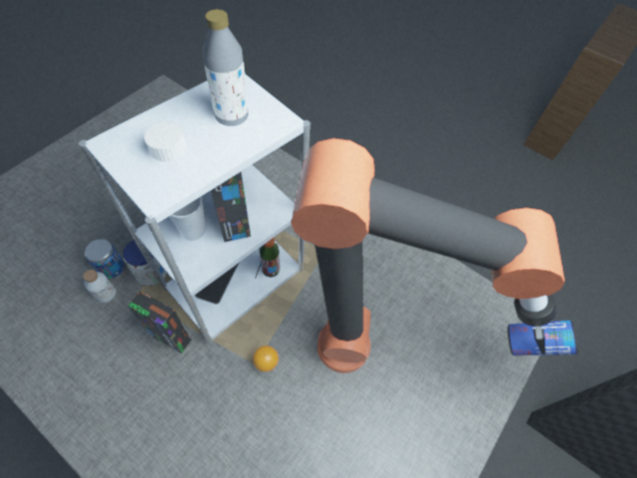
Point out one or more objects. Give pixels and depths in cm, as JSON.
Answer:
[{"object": "box", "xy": [160, 322], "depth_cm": 92.1}, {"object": "jar", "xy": [105, 258], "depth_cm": 110.3}, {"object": "bottle", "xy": [99, 286], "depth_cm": 108.4}]

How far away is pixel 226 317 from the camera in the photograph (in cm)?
112.2

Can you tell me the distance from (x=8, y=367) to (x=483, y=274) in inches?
78.60

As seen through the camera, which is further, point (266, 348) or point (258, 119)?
point (266, 348)

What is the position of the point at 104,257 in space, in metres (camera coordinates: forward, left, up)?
(1.101, 0.546, -0.047)

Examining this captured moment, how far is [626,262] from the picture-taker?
2.316 meters

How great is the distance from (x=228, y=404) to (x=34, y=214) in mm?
822

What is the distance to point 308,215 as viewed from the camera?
547 millimetres

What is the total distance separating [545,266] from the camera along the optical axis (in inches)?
24.99

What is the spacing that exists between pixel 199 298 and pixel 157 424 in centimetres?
31.2

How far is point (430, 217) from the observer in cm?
59.9

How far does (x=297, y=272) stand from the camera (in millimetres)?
1218

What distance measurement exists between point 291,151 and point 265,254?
1.627 metres

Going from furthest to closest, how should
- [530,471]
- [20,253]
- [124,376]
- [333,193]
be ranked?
[530,471]
[20,253]
[124,376]
[333,193]

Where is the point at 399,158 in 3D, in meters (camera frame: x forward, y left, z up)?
(2.632, -0.494, 0.488)

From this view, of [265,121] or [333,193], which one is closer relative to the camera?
[333,193]

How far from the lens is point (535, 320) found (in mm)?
779

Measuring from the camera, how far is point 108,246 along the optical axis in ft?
3.669
